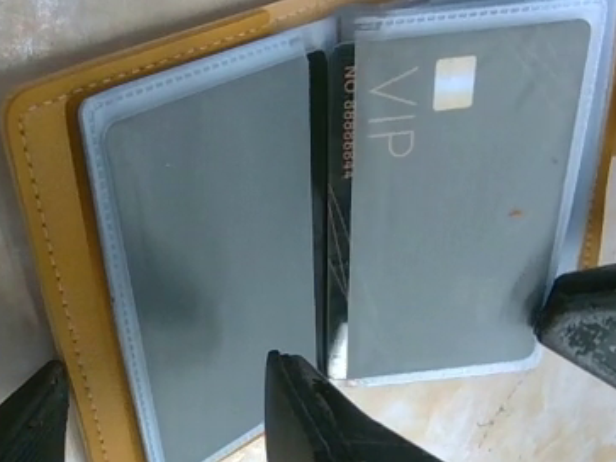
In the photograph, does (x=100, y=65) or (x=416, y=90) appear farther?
(x=416, y=90)

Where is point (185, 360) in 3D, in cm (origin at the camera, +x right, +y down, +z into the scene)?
(-2.6, 2.8, 15.3)

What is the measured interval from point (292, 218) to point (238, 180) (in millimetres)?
17

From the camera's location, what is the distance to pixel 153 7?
136 millimetres

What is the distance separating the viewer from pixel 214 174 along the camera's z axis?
0.476 feet

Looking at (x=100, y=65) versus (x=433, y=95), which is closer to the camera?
(x=100, y=65)

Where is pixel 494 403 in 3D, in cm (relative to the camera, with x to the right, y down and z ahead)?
(6.5, 6.1, 27.1)

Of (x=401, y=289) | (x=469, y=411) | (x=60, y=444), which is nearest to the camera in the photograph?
(x=60, y=444)

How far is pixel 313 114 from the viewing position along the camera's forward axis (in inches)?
6.18

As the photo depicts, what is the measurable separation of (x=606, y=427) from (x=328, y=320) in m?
0.22

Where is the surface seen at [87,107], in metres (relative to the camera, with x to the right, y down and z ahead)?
(-0.038, -0.021, 0.124)

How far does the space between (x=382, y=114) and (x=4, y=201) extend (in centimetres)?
7.9

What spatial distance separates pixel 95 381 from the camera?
0.466 feet

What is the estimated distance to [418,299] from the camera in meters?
0.18

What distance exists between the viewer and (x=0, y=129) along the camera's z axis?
4.73 inches

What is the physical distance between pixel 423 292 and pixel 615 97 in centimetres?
6.8

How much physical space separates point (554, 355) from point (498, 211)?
0.429 feet

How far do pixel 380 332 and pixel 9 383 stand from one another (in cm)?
9.0

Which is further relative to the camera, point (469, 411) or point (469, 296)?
point (469, 411)

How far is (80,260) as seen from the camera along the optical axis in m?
0.13

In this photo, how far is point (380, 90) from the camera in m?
0.16

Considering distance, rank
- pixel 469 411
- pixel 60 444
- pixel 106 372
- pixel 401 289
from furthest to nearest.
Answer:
pixel 469 411, pixel 401 289, pixel 106 372, pixel 60 444

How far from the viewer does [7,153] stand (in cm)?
12.2
